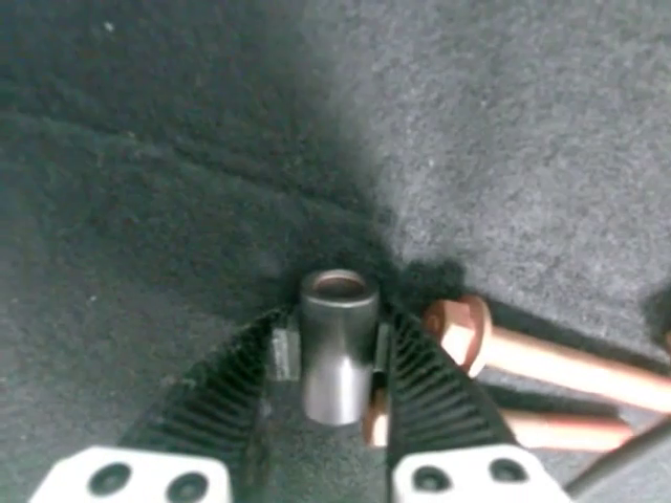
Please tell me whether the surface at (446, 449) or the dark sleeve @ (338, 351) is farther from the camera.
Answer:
The dark sleeve @ (338, 351).
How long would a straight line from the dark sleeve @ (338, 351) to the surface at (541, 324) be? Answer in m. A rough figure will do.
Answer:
0.07 meters.
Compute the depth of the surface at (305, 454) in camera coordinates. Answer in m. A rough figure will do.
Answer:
0.16 meters.
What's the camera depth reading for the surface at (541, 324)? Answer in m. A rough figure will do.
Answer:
0.14 meters.
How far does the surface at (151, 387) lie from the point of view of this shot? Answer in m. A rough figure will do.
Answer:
0.16 meters.
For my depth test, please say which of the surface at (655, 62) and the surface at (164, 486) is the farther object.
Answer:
The surface at (655, 62).
